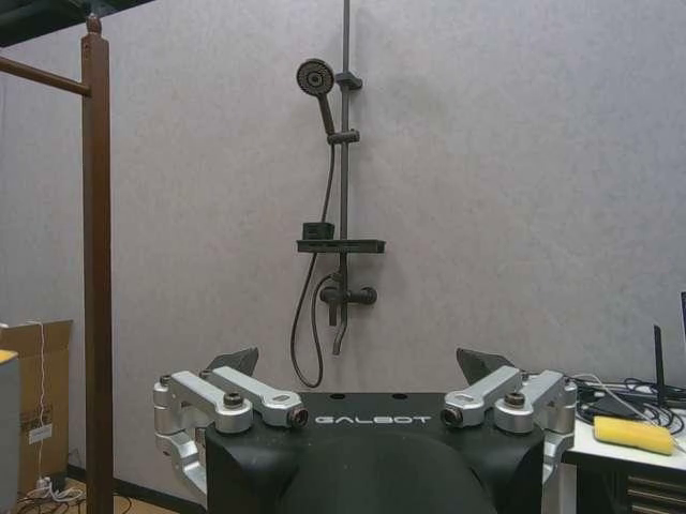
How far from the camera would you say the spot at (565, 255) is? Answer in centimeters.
118.3 cm.

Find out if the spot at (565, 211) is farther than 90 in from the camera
No.

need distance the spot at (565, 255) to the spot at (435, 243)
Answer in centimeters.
36.9 cm.

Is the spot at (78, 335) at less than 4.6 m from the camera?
Yes.

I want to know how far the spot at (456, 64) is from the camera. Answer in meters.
1.304 m.

